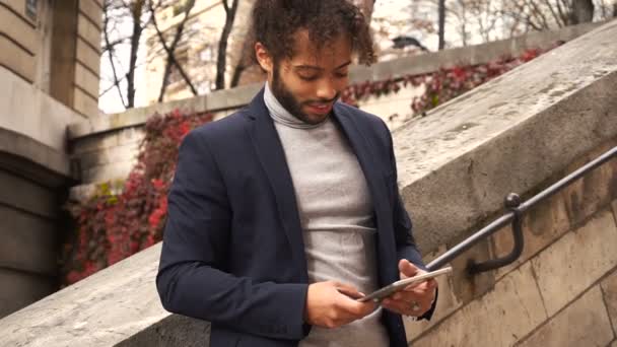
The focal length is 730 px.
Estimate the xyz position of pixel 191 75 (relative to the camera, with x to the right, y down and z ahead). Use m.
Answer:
(-4.35, -3.64, 27.09)

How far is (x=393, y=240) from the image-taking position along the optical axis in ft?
5.42

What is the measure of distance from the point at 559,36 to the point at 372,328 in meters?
6.82

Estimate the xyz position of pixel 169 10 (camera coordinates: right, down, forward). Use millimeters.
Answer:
(-5973, -7023, 31453)

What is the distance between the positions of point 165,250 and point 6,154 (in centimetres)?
826

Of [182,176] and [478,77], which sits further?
[478,77]

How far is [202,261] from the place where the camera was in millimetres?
1465

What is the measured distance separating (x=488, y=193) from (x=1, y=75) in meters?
8.08

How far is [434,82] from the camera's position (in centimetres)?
812

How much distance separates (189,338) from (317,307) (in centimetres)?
75

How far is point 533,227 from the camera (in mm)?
3092

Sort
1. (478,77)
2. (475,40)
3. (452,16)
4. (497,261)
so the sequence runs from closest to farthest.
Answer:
(497,261) → (478,77) → (452,16) → (475,40)

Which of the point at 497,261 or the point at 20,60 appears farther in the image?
the point at 20,60

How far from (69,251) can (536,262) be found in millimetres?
8666

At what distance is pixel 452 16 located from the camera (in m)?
23.6

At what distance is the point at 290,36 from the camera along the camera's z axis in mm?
1559

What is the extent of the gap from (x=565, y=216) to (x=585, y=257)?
0.72ft

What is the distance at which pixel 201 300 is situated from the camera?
4.64 ft

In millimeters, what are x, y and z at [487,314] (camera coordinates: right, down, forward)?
(698, 548, 2842)

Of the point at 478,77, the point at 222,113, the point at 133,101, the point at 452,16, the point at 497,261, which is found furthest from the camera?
the point at 452,16

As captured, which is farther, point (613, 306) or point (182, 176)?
point (613, 306)

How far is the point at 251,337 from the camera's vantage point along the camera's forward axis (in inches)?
57.6

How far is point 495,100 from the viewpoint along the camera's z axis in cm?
361
